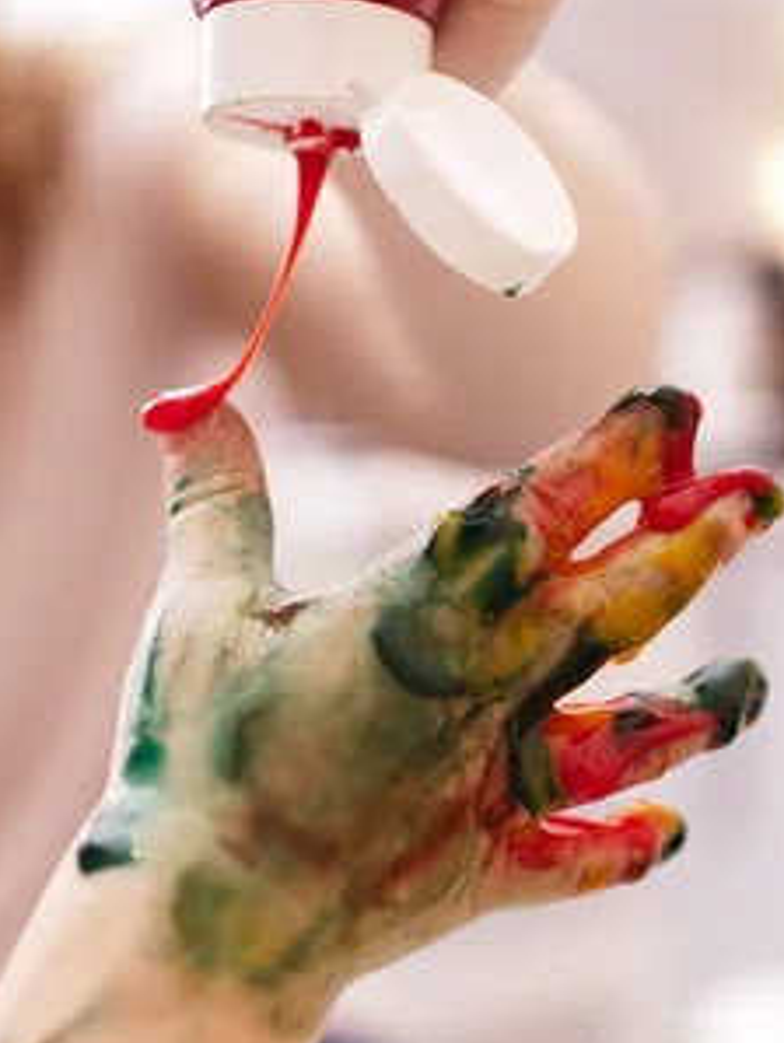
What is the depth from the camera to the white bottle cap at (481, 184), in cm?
36.4
